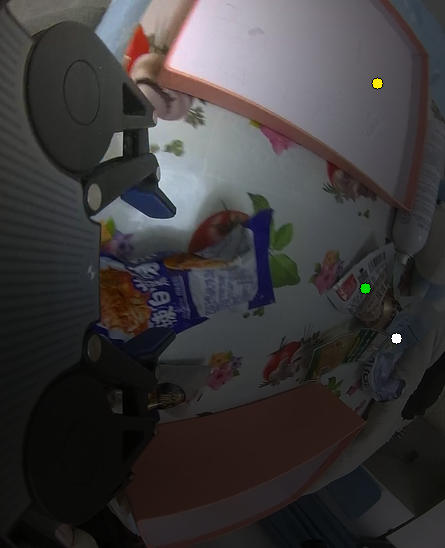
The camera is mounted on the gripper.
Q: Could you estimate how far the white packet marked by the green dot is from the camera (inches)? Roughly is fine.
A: 13 in.
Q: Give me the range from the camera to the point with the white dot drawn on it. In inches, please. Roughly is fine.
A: 17 in.
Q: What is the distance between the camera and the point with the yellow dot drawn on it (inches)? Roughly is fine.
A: 9 in.
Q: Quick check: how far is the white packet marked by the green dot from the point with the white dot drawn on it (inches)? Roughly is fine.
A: 9 in.
